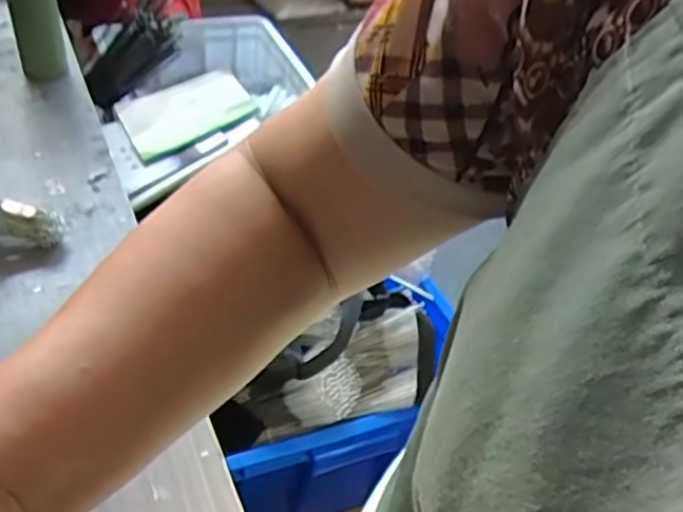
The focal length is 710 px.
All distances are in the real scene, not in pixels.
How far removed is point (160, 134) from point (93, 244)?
37.9cm

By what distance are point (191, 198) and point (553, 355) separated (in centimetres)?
18.9

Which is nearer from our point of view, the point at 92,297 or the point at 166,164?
the point at 92,297

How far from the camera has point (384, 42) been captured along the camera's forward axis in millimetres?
266

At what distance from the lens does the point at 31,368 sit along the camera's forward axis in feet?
0.793

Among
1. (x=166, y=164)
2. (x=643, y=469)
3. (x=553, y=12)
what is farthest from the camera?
(x=166, y=164)

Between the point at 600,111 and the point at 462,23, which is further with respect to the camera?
the point at 462,23

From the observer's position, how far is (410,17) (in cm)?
26.2

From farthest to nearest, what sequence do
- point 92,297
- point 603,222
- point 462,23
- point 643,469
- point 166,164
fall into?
point 166,164 > point 92,297 > point 462,23 > point 603,222 > point 643,469

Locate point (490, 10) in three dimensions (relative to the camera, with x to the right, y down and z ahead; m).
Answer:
(0.048, -0.080, 0.237)

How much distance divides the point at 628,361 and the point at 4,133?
3.020 feet

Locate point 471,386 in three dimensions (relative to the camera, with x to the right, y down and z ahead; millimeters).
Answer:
(35, 36, 193)

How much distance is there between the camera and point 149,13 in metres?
1.261

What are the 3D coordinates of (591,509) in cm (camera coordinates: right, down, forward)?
(5.5, 5.6, 15.7)

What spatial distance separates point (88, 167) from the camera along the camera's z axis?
2.830ft

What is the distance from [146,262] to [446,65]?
13.9 cm

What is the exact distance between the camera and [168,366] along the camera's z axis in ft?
0.894

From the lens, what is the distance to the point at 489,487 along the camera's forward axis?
179 millimetres

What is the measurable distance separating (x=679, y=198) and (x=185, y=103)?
104.5 centimetres

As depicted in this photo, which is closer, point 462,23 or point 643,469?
point 643,469

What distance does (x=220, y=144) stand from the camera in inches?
42.53

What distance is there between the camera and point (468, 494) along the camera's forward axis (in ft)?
0.613

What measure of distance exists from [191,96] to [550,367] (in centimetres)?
103.9
